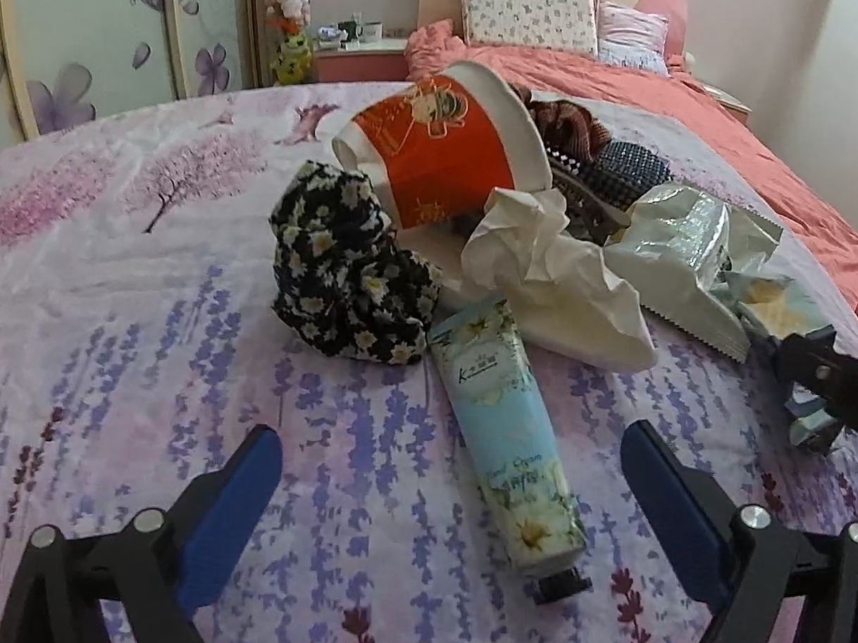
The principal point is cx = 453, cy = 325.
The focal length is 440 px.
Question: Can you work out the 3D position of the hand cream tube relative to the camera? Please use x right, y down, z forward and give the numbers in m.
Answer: (0.016, 0.040, 0.134)

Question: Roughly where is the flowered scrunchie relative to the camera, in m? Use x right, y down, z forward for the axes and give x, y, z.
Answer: (-0.039, -0.015, 0.147)

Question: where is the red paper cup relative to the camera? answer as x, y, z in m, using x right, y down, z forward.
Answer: (-0.002, -0.071, 0.179)

